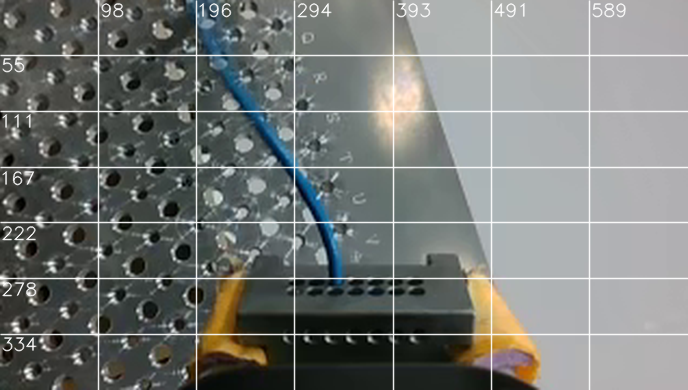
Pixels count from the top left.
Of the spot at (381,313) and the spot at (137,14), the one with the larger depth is the spot at (137,14).
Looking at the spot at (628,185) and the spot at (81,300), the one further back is the spot at (628,185).
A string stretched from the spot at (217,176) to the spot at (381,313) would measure 19.5 cm.
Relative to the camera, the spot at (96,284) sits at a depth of 27.7 cm.
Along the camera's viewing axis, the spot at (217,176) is 29.1 cm out.
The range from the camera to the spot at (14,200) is 28.0 cm.
